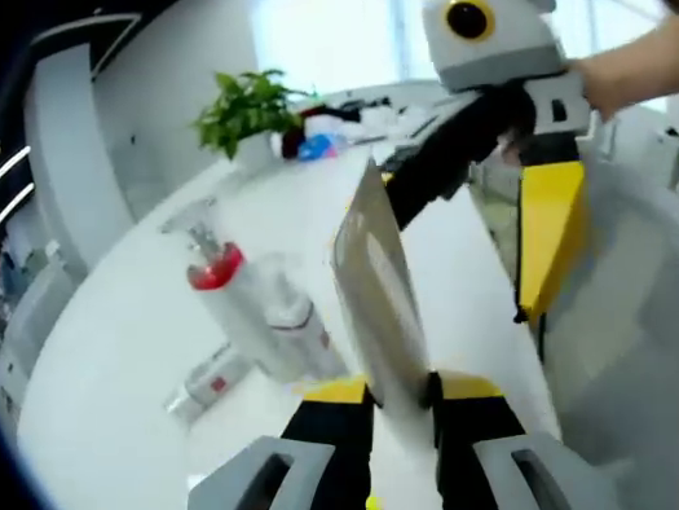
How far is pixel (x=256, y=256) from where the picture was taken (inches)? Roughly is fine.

17

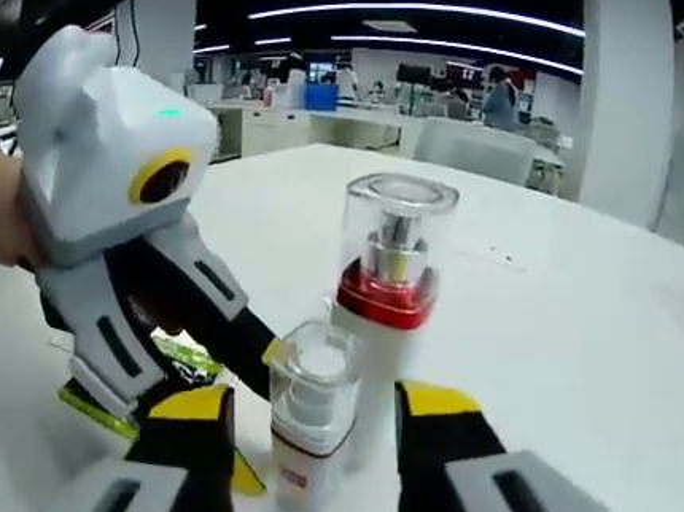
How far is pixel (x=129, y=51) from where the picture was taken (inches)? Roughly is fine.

121

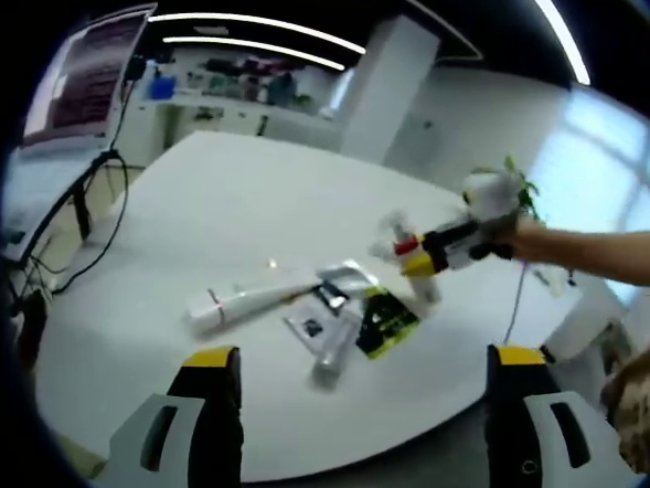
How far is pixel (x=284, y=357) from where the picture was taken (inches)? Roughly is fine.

9

